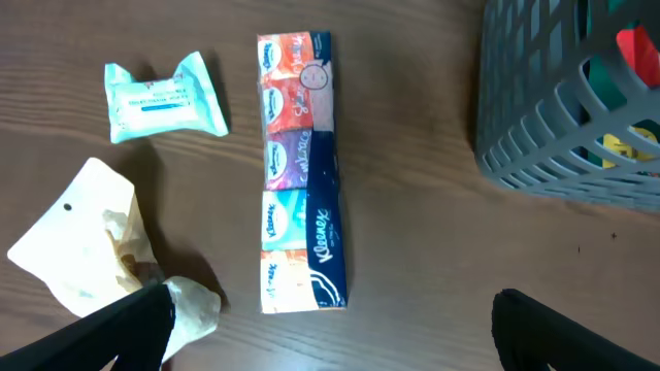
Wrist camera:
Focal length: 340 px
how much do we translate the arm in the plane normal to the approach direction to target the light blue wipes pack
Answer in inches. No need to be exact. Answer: 6 to the left, 0 up
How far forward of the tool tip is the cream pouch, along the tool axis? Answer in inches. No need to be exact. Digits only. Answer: 8
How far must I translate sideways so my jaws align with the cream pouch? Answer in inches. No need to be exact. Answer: 10 to the left
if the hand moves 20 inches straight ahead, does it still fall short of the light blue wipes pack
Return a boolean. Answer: False
